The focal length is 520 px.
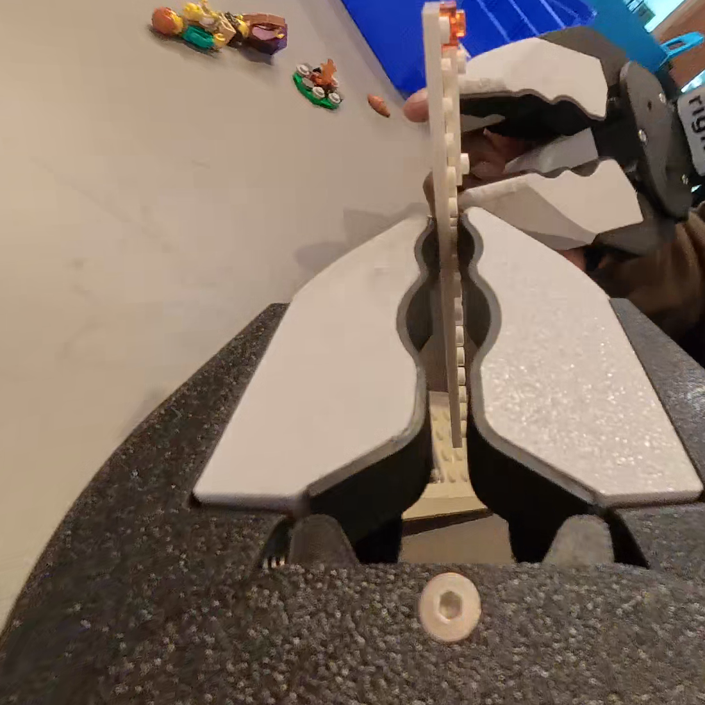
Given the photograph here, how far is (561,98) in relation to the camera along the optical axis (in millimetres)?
158

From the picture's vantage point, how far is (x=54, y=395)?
0.519 feet

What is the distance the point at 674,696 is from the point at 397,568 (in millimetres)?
27

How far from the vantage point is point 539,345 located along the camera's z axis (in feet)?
0.269

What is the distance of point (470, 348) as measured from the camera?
0.720 feet

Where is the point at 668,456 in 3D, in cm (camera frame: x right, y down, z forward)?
(4.2, 1.4, 6.4)

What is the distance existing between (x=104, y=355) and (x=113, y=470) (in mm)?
101

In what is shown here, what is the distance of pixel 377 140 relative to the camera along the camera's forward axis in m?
0.320

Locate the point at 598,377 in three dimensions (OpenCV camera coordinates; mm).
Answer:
(38, 4, 75)

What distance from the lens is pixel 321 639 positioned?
5.5 centimetres

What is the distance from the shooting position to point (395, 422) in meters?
0.076

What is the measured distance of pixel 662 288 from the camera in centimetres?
32.2

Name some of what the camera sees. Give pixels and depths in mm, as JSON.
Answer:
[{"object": "cream studded plate", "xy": [442, 147], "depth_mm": 106}]
